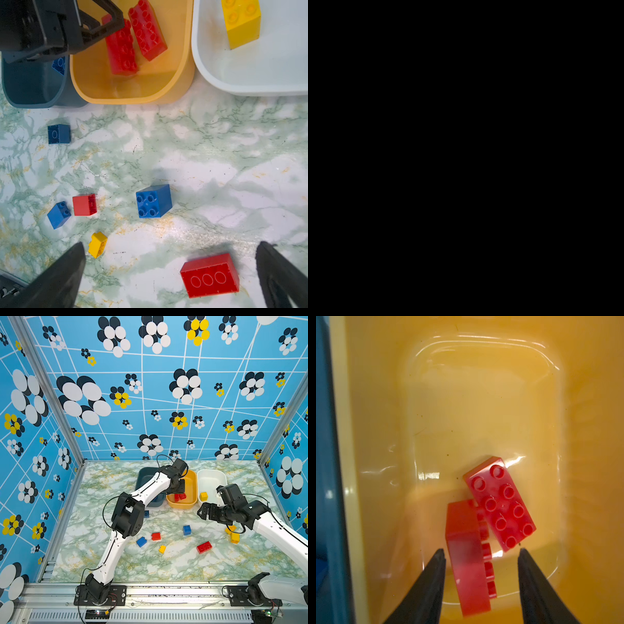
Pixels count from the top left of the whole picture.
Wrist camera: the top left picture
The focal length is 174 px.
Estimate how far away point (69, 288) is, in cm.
8.2
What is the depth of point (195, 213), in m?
0.236
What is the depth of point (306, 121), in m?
0.185
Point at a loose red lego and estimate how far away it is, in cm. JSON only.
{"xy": [208, 275], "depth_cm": 20.9}
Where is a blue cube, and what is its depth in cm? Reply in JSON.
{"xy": [153, 200], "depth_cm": 21.6}
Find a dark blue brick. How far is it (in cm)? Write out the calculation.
Location: (59, 134)
Edges: (48, 134), (70, 133)
Span in the image = sqrt((70 - 48)^2 + (134 - 133)^2) = 22 px
Real span ≈ 4.2 cm
Depth = focal length * real span / span in the image = 174 * 4.2 / 22 = 33.2 cm
